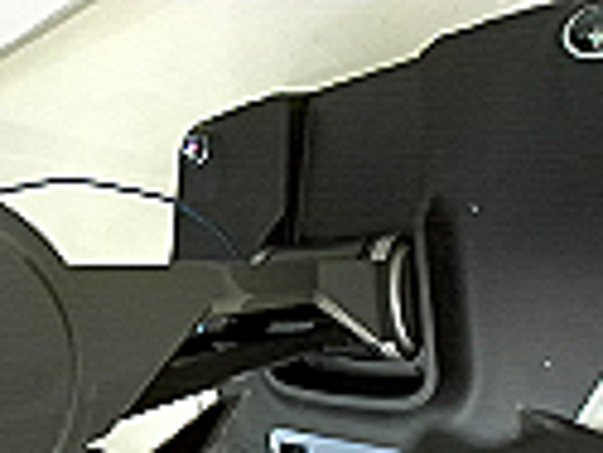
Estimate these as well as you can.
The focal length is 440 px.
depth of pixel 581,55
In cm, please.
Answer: 40.0
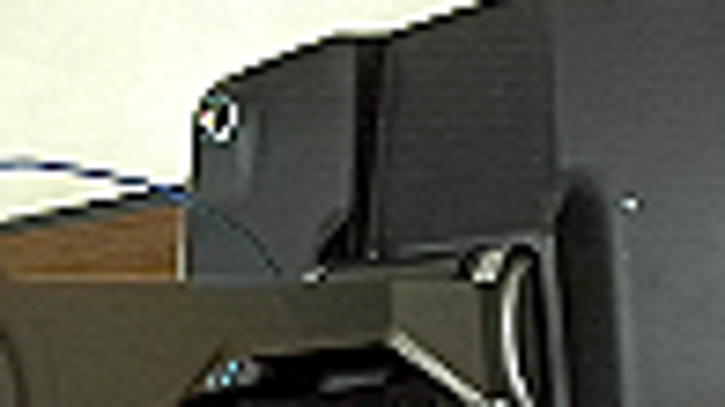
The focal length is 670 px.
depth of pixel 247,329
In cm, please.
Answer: 26.3
